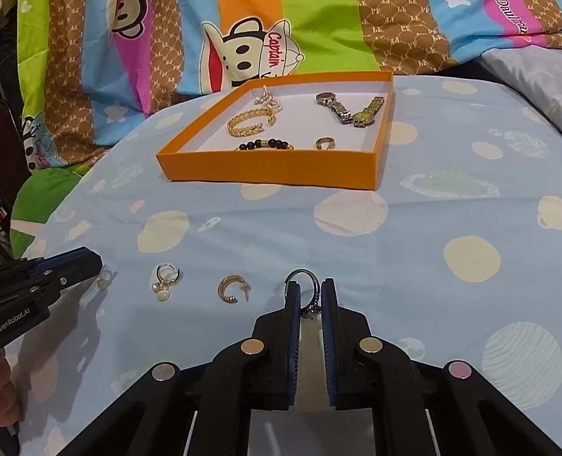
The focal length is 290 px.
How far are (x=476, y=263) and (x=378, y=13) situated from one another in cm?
49.9

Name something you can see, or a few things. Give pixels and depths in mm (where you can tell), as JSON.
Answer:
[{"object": "pearl earring", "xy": [166, 279], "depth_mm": 188}, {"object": "gold bracelet", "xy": [249, 122]}, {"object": "open orange box", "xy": [263, 175], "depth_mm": 227}, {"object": "silver hoop earring", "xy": [303, 279]}, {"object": "gold half-hoop", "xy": [233, 289]}]

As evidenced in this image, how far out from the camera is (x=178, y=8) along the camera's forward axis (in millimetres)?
488

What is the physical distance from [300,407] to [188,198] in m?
0.196

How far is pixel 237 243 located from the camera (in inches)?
7.68

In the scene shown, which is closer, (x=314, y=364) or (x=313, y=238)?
(x=314, y=364)

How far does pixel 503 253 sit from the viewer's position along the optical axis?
5.17 inches

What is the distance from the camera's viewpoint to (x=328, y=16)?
42.9cm

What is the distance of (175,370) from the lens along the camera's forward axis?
6.6 cm

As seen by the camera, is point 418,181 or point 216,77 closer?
point 418,181

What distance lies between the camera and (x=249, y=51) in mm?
480

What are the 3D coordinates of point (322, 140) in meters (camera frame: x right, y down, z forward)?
(0.038, -0.081, 0.258)

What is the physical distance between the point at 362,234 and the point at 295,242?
4.2 centimetres

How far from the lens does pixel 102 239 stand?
0.248 meters

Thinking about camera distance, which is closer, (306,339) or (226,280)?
(306,339)

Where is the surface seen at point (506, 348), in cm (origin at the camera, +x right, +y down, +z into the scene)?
(10.6, 6.0, 9.7)

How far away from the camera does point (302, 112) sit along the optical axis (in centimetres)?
32.2

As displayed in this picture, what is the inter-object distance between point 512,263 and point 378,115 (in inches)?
8.27
